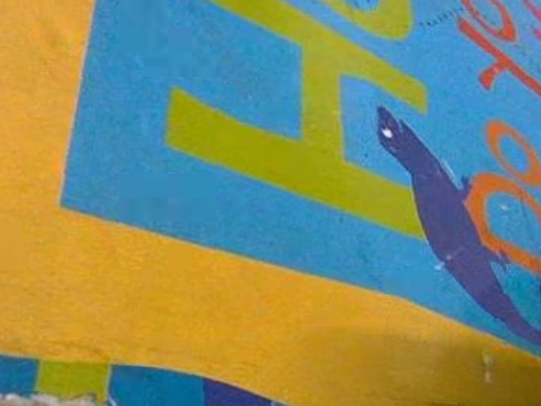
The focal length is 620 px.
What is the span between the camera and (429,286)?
0.285ft

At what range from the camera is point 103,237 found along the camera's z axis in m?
0.067

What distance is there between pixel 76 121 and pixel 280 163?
2.7cm

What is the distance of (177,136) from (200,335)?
0.026 metres

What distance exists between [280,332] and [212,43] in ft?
0.145

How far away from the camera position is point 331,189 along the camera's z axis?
8.7 cm

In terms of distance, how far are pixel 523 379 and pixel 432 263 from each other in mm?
21

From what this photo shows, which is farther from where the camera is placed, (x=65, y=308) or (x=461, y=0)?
(x=461, y=0)

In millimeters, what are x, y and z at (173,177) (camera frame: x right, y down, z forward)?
(-12, -3, 75)

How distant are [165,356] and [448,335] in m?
0.041

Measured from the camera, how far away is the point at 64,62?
3.00 inches

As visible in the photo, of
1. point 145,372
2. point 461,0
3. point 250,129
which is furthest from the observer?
point 461,0

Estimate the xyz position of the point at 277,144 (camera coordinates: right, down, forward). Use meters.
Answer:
(0.001, -0.008, 0.086)

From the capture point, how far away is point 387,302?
81mm

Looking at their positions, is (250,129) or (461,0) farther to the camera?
(461,0)

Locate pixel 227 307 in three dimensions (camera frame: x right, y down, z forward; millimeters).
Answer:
(-5, 12, 69)

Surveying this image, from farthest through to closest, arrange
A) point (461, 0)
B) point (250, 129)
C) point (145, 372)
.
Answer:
point (461, 0)
point (250, 129)
point (145, 372)

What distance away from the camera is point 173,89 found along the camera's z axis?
8.2 cm

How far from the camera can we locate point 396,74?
4.40 inches

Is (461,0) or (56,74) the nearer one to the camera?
(56,74)

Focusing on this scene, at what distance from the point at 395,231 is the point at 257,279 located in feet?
0.087

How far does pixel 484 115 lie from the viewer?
0.403 ft

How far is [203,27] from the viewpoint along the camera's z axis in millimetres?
92
